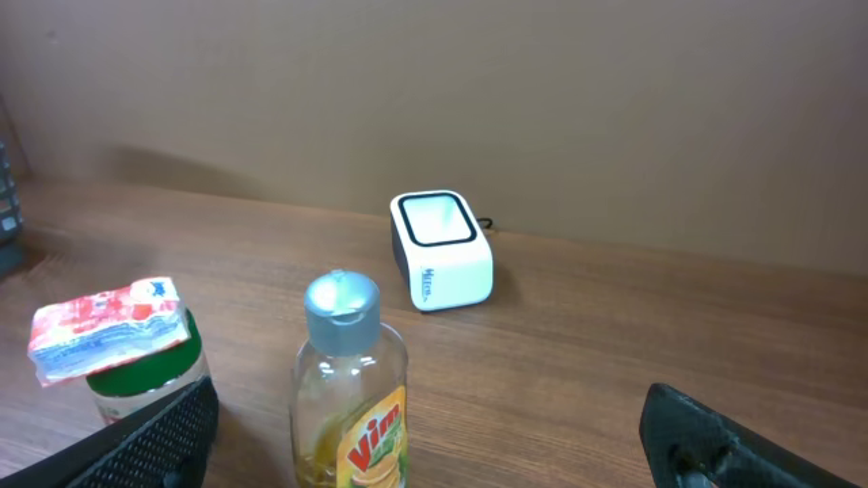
The left-right offset of the bottle at (350, 395) with respect to the end effector is 0.03 m to the left.
The distance from the camera to the bottle at (350, 395) is 0.19 m.
